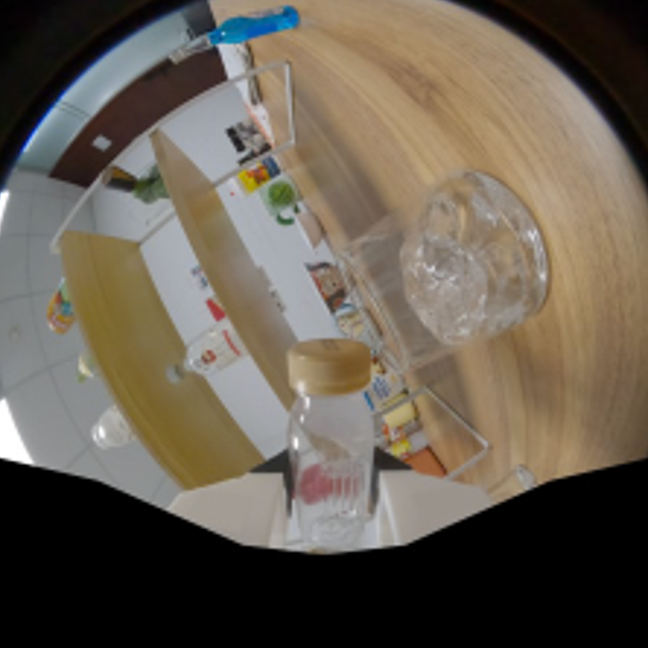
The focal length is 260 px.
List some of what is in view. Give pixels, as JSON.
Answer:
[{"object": "light wooden table", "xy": [582, 363]}, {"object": "clear acrylic stand", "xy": [380, 290]}, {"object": "clear bottle", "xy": [331, 436]}, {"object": "round glass", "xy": [474, 261]}]

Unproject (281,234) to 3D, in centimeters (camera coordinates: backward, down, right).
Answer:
(-192.5, -70.8, -33.6)

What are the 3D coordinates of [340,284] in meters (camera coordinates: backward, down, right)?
(-0.585, -0.091, 0.037)

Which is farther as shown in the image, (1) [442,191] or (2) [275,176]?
(2) [275,176]

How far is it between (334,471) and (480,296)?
89 mm

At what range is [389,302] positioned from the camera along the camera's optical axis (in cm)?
8.5

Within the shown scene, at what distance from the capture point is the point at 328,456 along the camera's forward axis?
0.095m

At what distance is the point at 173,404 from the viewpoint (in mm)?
275

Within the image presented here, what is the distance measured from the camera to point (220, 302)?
178mm

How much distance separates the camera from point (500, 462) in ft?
0.666

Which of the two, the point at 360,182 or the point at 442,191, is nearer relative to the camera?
the point at 442,191

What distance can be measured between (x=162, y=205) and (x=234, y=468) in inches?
13.92

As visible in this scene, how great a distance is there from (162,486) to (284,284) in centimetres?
197.6

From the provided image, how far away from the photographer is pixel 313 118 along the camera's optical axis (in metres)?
0.210

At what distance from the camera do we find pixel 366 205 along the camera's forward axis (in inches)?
9.82

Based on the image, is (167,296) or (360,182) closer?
(360,182)

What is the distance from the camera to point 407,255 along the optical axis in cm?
8.3

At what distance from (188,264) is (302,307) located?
3.481ft
